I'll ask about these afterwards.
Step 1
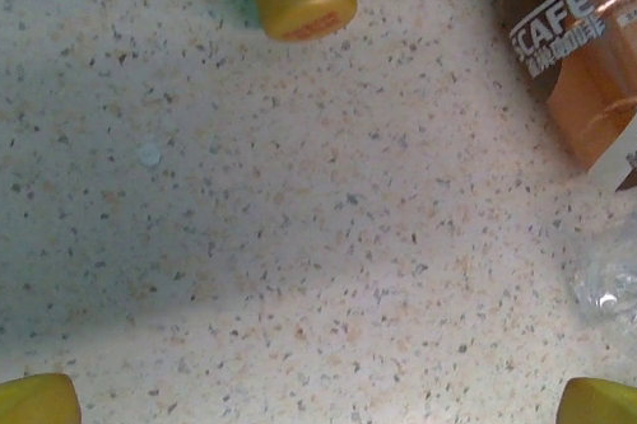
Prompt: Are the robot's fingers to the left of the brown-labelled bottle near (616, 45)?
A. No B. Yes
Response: B

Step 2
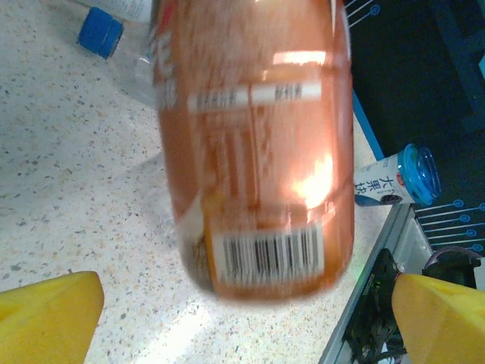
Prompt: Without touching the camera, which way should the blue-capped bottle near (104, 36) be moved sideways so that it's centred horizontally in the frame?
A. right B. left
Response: A

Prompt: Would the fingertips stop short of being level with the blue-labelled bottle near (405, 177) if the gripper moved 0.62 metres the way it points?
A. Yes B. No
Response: B

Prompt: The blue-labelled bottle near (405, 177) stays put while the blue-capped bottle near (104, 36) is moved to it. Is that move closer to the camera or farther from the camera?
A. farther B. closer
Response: A

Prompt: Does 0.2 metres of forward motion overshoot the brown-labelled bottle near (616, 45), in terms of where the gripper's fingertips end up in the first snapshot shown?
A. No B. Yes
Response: B

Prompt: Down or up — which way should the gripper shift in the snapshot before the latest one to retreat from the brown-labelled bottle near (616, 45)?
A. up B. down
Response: B

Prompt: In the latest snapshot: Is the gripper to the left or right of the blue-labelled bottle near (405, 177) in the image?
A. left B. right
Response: A

